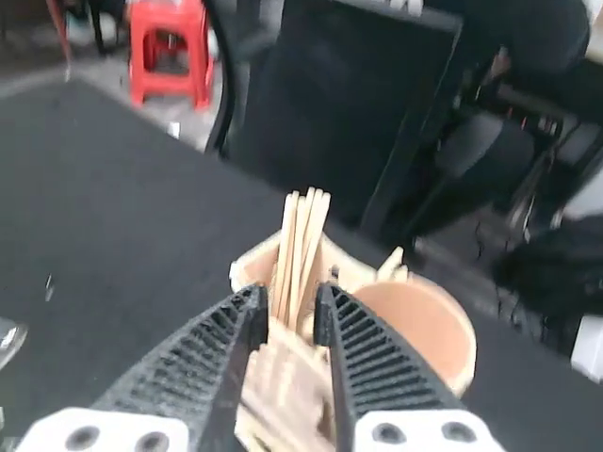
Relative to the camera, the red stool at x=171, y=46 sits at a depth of 197.3 centimetres.
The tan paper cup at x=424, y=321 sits 26.0 centimetres from the camera.
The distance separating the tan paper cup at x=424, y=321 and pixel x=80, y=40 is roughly 240.5 centimetres.
